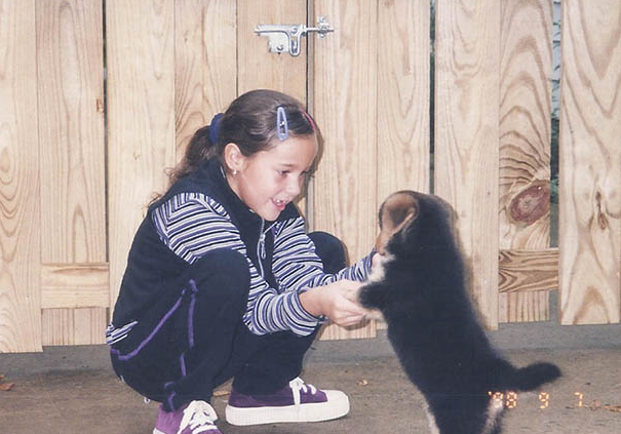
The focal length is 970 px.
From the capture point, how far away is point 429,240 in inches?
107

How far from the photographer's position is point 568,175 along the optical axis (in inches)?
151

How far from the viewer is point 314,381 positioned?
11.8 ft

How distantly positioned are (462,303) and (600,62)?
151cm

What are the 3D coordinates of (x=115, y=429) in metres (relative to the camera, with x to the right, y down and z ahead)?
(-0.61, 0.67, 3.03)

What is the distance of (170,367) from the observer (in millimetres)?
2872

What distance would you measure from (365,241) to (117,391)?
3.53ft

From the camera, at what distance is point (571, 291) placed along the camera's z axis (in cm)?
388

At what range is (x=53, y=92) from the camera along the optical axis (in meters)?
3.54

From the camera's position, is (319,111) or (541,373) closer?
(541,373)

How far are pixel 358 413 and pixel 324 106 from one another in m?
1.16

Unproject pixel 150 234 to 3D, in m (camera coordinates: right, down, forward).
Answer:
(-0.49, 0.05, 2.98)

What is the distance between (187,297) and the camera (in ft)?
9.28

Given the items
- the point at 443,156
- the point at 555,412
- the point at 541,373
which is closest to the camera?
the point at 541,373

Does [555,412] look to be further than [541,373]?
Yes

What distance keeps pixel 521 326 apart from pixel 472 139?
1031 millimetres

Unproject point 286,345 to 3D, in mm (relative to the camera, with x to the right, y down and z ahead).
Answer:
(-77, 418, 3157)

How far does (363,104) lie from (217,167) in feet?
2.82

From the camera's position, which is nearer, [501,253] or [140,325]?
[140,325]

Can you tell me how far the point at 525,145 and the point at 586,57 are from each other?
1.36 ft

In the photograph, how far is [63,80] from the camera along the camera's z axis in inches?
139

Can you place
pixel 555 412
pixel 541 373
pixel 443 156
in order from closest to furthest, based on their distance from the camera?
pixel 541 373 → pixel 555 412 → pixel 443 156

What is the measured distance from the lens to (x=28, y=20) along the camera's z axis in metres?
3.46
